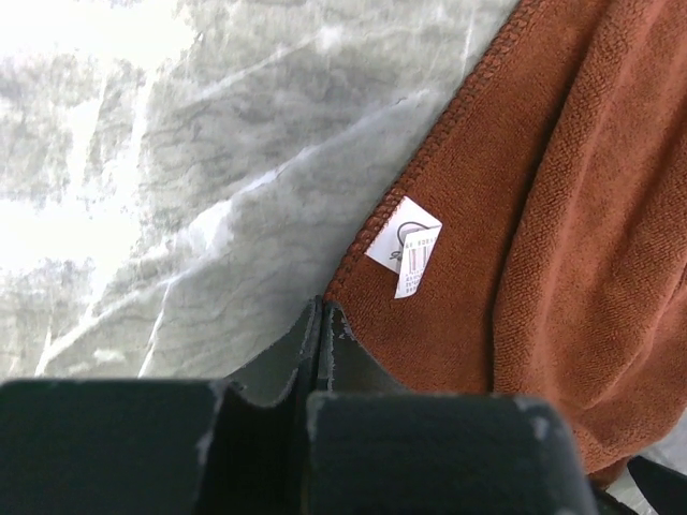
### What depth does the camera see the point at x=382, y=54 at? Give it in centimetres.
About 12.8 centimetres.

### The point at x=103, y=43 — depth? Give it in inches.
About 4.2 inches from the camera.

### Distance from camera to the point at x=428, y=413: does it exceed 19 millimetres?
Yep

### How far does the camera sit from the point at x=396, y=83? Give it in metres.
That's 0.133 metres.

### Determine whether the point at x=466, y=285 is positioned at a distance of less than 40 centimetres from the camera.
Yep

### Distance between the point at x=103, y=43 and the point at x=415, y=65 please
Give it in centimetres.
That's roughly 8.9 centimetres.

